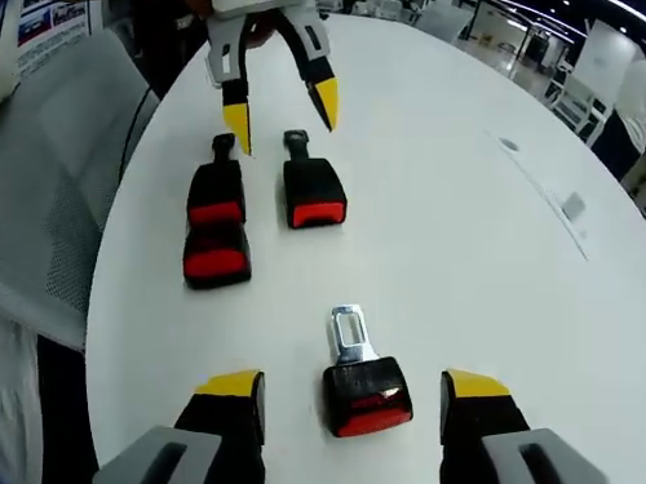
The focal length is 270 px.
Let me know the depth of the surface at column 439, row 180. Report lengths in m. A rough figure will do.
The surface at column 439, row 180 sits about 0.32 m away.
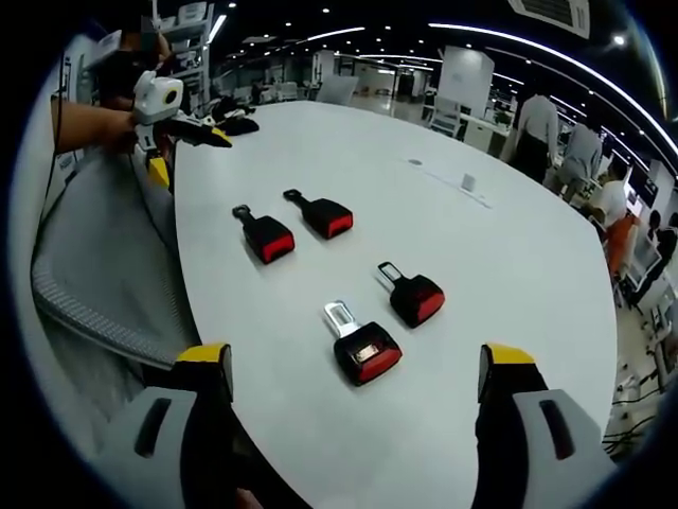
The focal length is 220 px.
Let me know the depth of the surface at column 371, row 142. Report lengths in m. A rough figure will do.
The surface at column 371, row 142 sits about 0.78 m away.
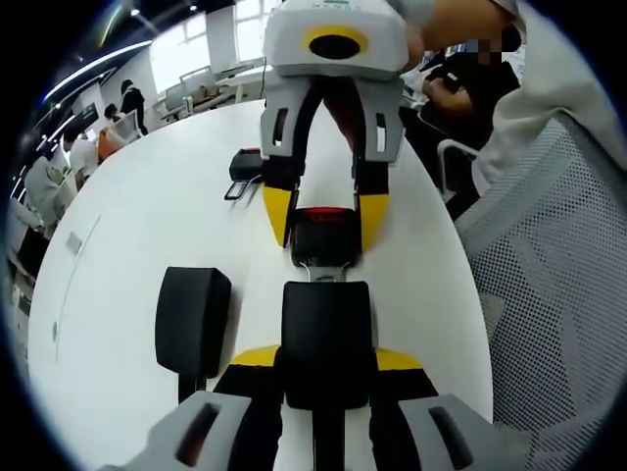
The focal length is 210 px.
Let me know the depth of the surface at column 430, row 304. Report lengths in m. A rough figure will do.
The surface at column 430, row 304 sits about 0.14 m away.
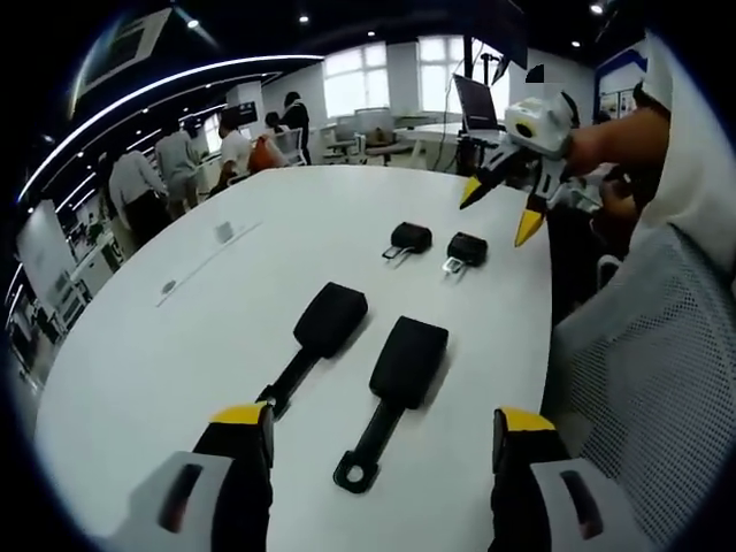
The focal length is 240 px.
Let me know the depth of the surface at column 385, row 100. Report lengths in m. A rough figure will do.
The surface at column 385, row 100 sits about 3.63 m away.
